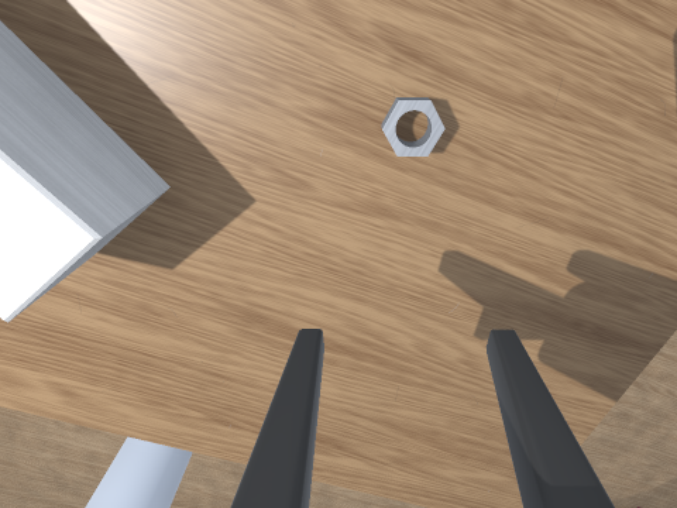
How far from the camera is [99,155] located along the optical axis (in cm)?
15.1

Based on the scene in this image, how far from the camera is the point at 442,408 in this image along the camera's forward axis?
22.0cm

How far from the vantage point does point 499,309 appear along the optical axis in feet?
0.633

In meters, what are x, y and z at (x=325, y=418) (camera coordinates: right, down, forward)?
(-0.007, 0.086, 0.227)

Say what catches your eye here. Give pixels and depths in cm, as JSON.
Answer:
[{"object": "nut", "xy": [421, 143], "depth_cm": 15.6}, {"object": "block", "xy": [13, 164], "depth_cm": 12.1}]

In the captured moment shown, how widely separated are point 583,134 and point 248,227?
0.446 ft

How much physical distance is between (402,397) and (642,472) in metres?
1.620

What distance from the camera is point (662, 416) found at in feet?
4.078

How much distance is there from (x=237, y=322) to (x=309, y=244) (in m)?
0.053

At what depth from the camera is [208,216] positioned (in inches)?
7.10

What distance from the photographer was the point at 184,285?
0.641 ft

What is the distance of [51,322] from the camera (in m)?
0.207

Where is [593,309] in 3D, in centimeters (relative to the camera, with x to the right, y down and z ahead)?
(11.7, 2.6, 19.1)

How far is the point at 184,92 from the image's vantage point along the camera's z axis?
160 mm

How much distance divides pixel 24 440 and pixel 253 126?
1.645 meters
